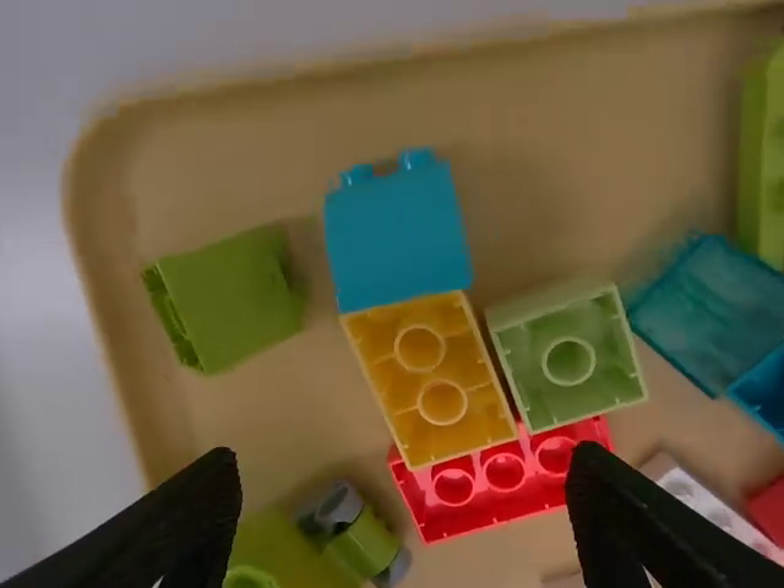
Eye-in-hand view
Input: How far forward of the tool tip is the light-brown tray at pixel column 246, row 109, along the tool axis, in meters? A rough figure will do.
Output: 0.08
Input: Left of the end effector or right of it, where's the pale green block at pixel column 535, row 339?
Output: right
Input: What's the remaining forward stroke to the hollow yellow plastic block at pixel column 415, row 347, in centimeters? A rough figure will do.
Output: 4
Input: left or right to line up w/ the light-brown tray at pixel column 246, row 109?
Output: left
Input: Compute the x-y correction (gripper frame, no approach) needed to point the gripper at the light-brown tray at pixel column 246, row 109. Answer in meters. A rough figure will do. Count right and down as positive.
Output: (-0.05, -0.06)
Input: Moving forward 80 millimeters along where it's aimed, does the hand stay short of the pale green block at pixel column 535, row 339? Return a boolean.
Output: false
